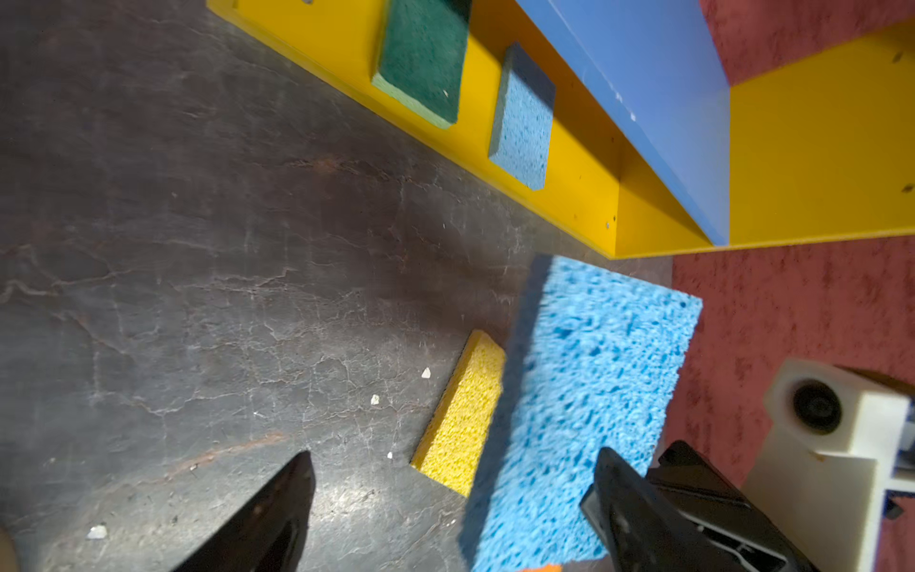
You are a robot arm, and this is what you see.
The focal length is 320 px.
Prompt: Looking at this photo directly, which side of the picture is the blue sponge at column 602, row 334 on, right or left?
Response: right

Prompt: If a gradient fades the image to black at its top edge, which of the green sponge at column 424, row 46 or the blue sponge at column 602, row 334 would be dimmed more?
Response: the green sponge

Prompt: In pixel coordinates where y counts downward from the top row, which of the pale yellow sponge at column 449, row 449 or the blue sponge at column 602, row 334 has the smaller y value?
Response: the blue sponge

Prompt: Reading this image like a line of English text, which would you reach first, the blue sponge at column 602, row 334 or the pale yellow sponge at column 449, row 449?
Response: the pale yellow sponge

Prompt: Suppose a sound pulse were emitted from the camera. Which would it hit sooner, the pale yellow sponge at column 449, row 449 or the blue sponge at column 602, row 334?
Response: the blue sponge

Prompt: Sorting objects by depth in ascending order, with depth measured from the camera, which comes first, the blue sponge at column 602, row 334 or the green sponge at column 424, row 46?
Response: the blue sponge

